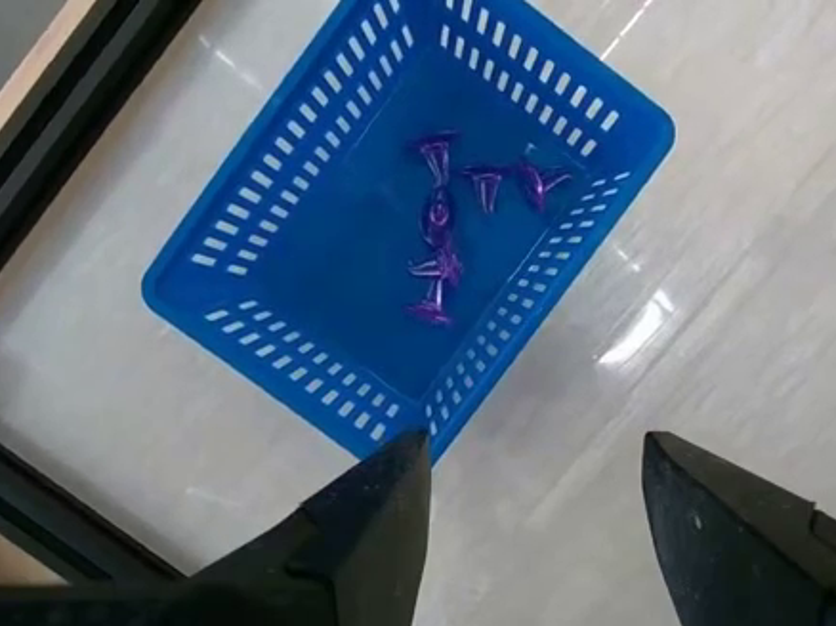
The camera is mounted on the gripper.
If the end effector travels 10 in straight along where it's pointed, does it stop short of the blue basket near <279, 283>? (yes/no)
no
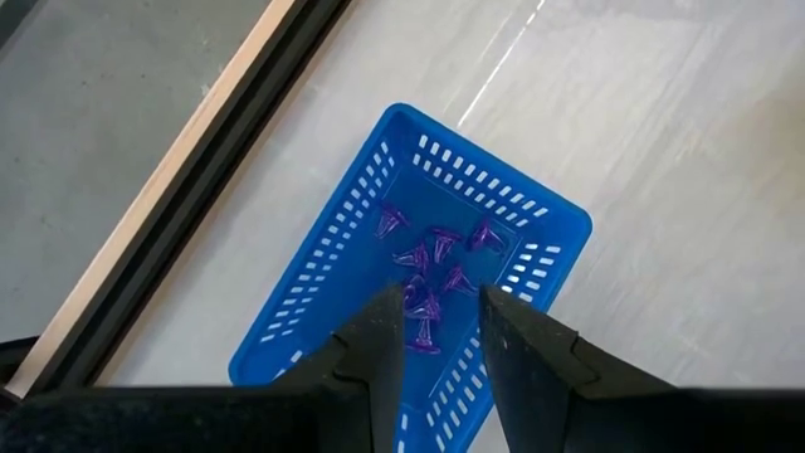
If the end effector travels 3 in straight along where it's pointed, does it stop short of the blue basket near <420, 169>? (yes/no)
yes
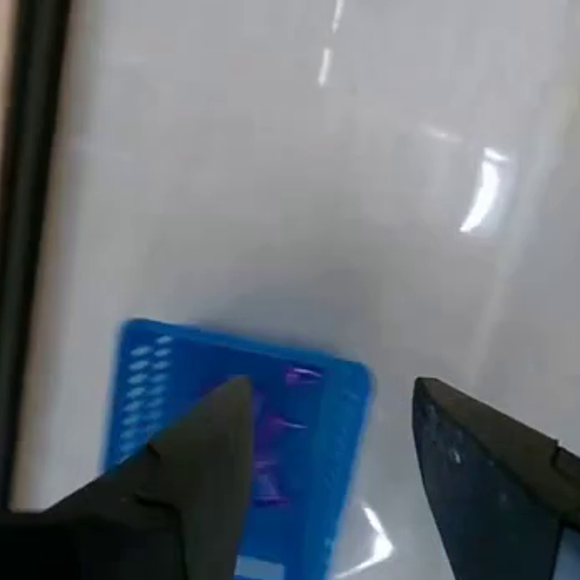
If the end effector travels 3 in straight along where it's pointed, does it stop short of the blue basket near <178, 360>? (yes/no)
yes
